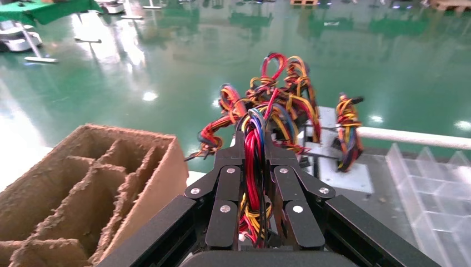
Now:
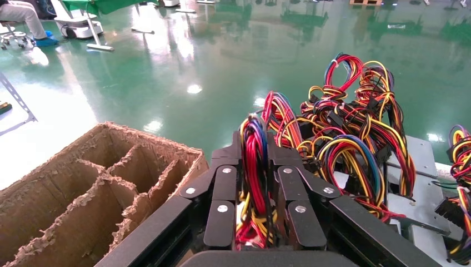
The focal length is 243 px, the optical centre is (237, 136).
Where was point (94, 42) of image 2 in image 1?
[34, 55]
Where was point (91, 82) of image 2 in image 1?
[37, 97]
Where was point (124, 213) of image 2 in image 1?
[119, 189]
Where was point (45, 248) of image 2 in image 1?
[57, 223]
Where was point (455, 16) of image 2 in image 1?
[378, 12]
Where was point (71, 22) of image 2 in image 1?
[2, 34]
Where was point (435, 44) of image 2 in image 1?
[363, 37]
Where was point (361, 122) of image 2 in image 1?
[285, 98]
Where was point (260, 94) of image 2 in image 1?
[216, 94]
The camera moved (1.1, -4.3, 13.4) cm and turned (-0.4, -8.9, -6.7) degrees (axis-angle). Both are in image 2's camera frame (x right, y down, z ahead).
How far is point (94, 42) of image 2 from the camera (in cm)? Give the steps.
Match in image 1: (34, 55)
Lens distortion: small
Without the rotation = (34, 55) rotated by (0.4, 8.9, 6.7) degrees = (100, 43)
Disparity in x = 100 - 94 = 6 px, too small to triangulate
Depth by eye ≈ 394.3 cm
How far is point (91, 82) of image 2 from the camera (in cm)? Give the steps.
Match in image 1: (37, 97)
Lens distortion: small
Without the rotation = (37, 97) rotated by (0.4, 8.9, 6.7) degrees = (98, 81)
Disparity in x = 98 - 91 = 7 px, too small to triangulate
Depth by eye ≈ 288.4 cm
